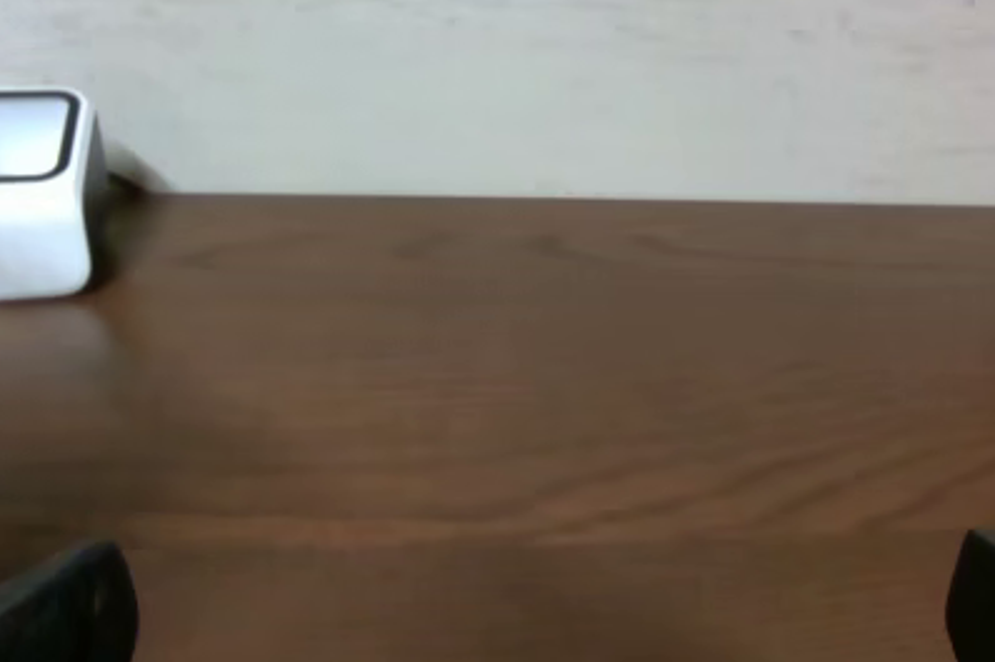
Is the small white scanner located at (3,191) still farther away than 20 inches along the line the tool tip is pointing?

no

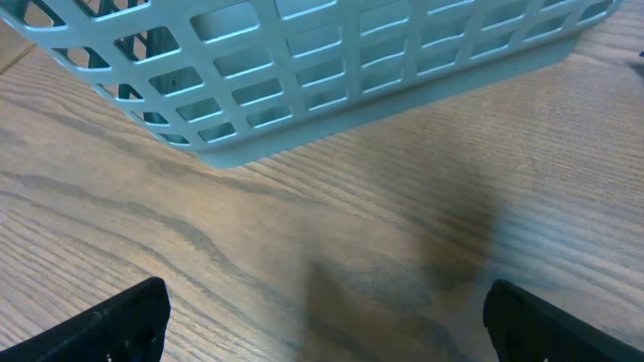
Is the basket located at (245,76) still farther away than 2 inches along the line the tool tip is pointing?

yes

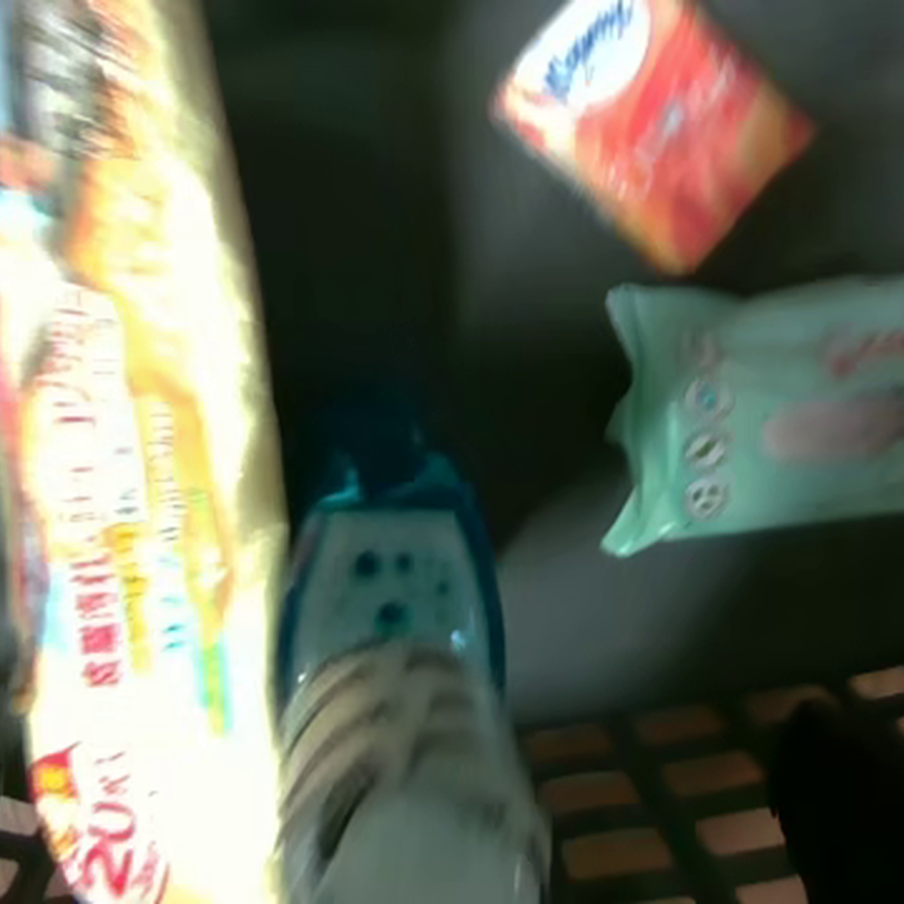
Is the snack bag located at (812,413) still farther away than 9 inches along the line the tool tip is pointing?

no

